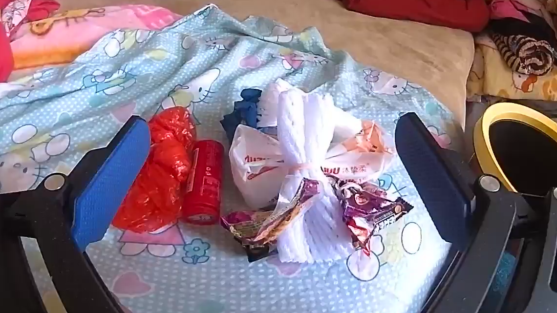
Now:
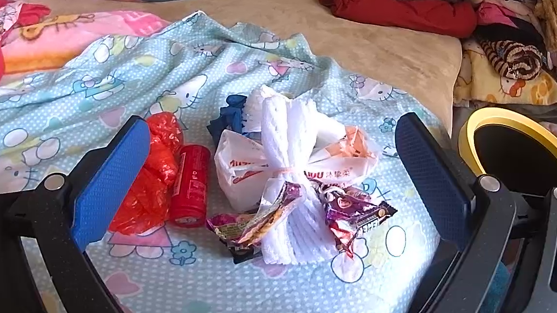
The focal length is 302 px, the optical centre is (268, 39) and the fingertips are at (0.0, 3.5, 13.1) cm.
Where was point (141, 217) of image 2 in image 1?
[153, 214]
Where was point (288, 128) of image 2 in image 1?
[305, 123]
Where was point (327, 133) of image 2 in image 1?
[344, 127]
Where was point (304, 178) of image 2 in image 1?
[321, 174]
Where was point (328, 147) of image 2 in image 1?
[344, 142]
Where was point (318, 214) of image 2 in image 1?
[335, 211]
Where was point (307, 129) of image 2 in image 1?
[324, 123]
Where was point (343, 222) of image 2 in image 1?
[360, 219]
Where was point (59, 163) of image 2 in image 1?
[69, 159]
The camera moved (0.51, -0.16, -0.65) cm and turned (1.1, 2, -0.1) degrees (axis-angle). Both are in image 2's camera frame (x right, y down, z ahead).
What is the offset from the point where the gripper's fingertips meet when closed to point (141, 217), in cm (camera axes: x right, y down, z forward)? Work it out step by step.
In image 1: (153, 214)
Lens distortion: too large to triangulate
Depth ≈ 20.1 cm
Right of the camera ≈ -10.5 cm
Down from the camera ≈ 14.7 cm
Offset = (right, down, depth) − fingertips = (-10.5, 14.7, 20.1) − (0.0, 3.5, 13.1) = (-10.5, 11.2, 7.0) cm
Between the fingers? no
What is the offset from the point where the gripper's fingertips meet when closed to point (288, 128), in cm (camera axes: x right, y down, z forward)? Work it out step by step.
In image 1: (305, 123)
Lens distortion: small
With the camera's turn undone = (305, 123) rotated by (-1.1, -2, 0.1) degrees = (294, 129)
Disparity in x = 294 − 288 = 6 px, too small to triangulate
Depth ≈ 25.1 cm
Right of the camera ≈ 1.7 cm
Down from the camera ≈ 7.7 cm
Offset = (right, down, depth) − fingertips = (1.7, 7.7, 25.1) − (0.0, 3.5, 13.1) = (1.7, 4.2, 12.0) cm
Between the fingers? no
